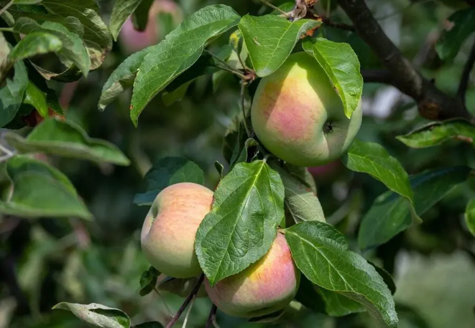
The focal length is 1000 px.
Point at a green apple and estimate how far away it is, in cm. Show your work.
Location: (302, 114)
Edges: (274, 72), (334, 160)
Apparent size = √((334 - 274)² + (160 - 72)²) = 107 px
Real size ≈ 6.9 cm
Depth = focal length × real size / apparent size = 1000 × 6.9 / 107 = 64.5 cm
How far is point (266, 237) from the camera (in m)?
0.632
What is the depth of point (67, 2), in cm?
67.4
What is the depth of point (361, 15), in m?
0.779
